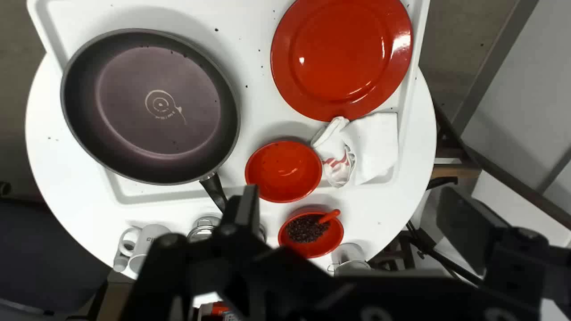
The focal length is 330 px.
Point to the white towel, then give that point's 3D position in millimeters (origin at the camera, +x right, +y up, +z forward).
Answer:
[372,145], at (190, 36, 709)

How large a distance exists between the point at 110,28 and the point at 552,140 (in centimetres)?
128.8

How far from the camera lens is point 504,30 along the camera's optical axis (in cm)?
131.1

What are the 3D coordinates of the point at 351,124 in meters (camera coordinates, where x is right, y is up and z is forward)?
(0.135, 0.076, 0.661)

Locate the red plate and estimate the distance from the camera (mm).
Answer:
[341, 53], 604 mm

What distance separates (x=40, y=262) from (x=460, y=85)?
1845mm

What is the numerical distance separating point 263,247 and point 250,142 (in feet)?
1.987

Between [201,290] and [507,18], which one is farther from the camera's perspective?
[507,18]

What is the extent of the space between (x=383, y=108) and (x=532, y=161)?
2.644 ft

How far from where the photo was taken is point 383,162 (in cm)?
73.3

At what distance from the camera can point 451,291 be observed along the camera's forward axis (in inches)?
3.57

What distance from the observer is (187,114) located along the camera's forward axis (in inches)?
25.74

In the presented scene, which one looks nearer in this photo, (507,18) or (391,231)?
(391,231)

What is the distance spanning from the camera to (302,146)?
654 mm

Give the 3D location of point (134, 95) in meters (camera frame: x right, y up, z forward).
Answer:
(-0.288, 0.128, 0.625)

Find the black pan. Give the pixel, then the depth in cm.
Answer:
[156,98], 63.1 cm

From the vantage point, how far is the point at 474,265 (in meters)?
0.133

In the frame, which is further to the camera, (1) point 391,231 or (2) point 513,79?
(2) point 513,79

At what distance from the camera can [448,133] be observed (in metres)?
1.143

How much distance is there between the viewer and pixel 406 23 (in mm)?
566
